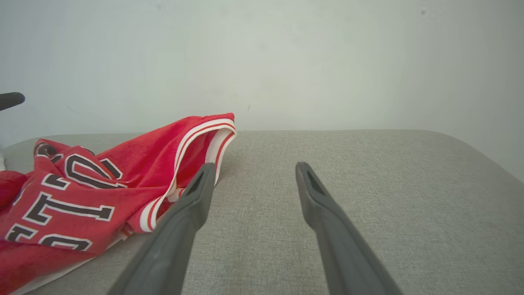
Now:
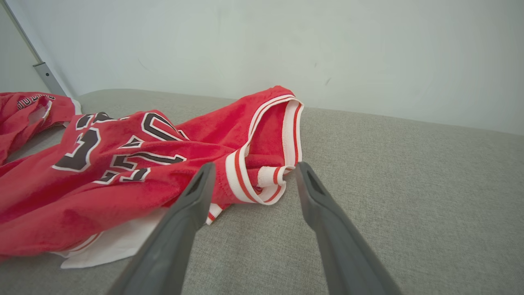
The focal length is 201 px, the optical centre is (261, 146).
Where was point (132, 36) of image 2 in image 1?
[58, 84]
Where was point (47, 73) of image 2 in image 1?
out of view
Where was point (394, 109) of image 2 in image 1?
[306, 123]
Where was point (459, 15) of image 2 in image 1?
[331, 47]
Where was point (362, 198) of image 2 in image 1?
[253, 196]
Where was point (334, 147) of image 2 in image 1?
[240, 160]
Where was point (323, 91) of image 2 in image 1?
[247, 116]
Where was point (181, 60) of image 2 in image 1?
[113, 102]
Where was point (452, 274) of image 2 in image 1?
[309, 237]
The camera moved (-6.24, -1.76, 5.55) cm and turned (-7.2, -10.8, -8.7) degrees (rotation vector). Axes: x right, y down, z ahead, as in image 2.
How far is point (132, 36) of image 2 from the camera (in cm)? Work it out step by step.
In image 1: (58, 84)
Lens distortion: too large to triangulate
Depth ≈ 55.7 cm
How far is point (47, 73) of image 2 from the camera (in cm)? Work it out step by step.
In image 1: out of view, so can't triangulate
Depth ≈ 73.1 cm
